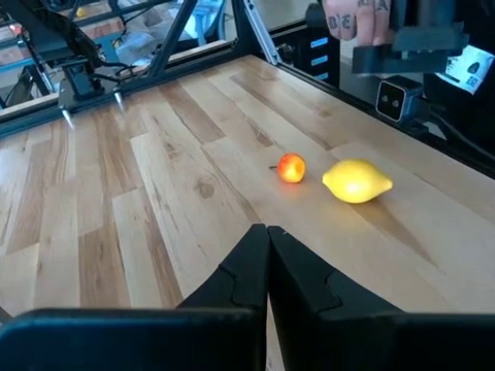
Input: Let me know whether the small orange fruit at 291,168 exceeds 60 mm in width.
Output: No.
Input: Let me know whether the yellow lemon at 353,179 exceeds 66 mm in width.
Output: No.
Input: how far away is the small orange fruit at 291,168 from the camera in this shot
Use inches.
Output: 14.5 in.
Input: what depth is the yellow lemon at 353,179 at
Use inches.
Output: 12.5 in.
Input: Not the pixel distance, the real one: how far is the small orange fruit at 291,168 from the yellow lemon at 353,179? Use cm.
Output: 7.3 cm.
